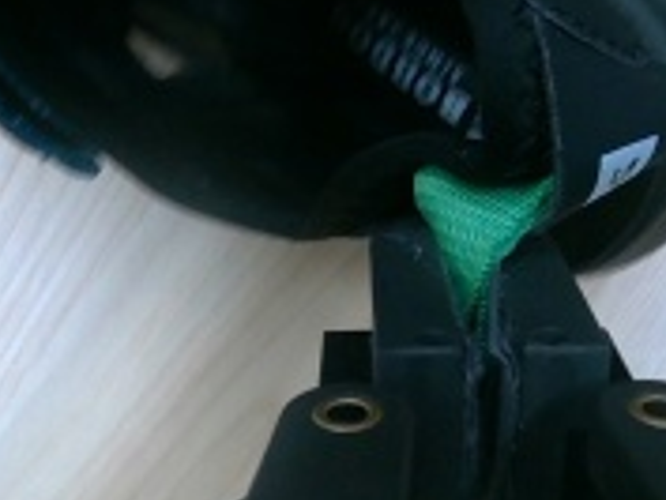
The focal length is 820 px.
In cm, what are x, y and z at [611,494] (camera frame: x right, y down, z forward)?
(2.5, 2.2, 7.0)

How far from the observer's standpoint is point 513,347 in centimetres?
8.6

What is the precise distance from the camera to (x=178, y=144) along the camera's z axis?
15.0 cm

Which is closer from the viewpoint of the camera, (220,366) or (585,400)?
(585,400)

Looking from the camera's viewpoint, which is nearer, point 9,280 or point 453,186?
point 453,186

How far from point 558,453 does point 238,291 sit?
10.8cm

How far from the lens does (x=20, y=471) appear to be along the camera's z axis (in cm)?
18.1

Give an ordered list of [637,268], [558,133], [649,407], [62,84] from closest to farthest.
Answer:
[649,407]
[558,133]
[62,84]
[637,268]

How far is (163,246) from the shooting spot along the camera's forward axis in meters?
0.185

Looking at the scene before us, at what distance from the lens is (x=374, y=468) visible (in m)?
0.071

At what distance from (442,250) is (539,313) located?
25 mm

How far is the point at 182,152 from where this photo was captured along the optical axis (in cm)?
15.1

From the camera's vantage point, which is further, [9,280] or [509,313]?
[9,280]

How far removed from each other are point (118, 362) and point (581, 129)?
0.393 feet

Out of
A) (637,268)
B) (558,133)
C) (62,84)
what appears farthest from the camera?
(637,268)

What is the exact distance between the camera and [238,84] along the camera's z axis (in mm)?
154

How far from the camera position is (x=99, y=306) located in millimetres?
185

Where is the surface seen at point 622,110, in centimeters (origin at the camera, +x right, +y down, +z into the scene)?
(3.8, -1.8, 10.7)

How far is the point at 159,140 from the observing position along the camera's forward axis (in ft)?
0.490

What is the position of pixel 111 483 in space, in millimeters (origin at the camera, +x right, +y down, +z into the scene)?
(-48, 51, 179)

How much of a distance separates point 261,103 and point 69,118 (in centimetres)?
3.3

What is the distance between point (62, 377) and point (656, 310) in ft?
0.430
